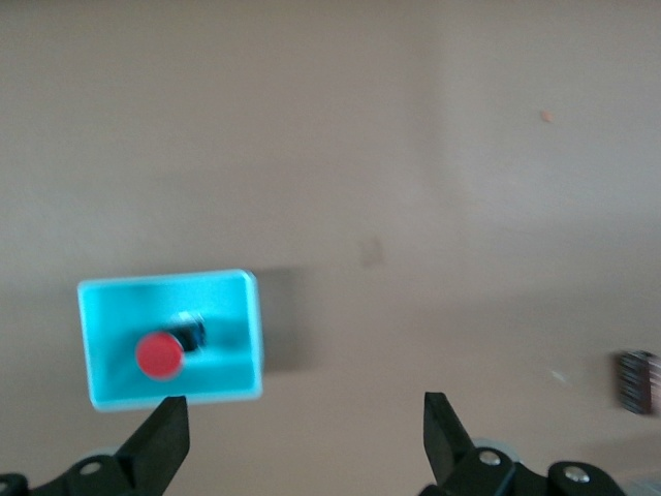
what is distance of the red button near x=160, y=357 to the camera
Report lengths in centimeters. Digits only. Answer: 33
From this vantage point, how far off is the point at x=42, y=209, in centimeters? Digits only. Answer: 40
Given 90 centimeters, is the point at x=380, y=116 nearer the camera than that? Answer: Yes
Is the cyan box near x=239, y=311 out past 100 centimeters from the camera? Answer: No
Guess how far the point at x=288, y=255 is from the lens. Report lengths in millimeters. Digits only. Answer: 411
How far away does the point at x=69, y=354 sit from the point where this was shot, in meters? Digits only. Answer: 0.41
